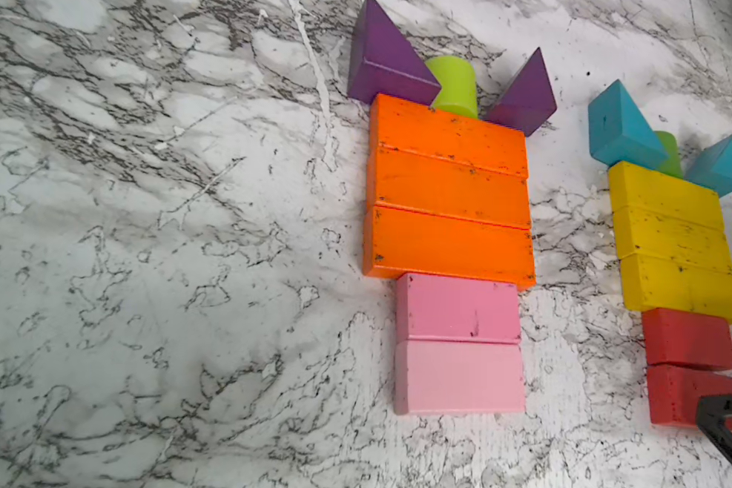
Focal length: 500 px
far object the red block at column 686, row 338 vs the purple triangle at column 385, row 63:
red block
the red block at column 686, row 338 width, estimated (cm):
3.1
